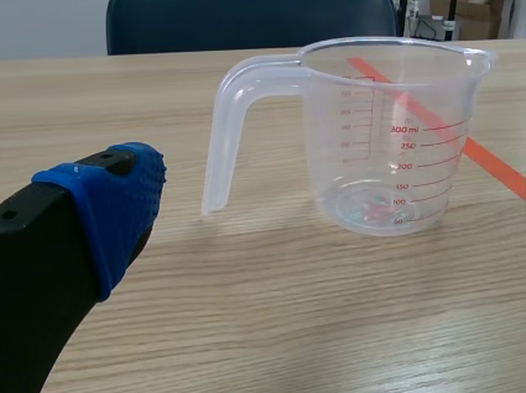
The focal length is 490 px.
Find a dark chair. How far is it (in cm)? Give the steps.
Location: (246, 9)
Opposite edges: (107, 14), (393, 2)
Span in pixels = sqrt((393 - 107)**2 + (14 - 2)**2) = 286 px
Real span ~ 43.3 cm
Distance from the camera = focal length * real span / span in pixels = 490 * 43.3 / 286 = 74.2 cm
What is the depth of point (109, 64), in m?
0.540
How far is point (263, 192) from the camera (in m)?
0.296
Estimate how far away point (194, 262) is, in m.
0.235
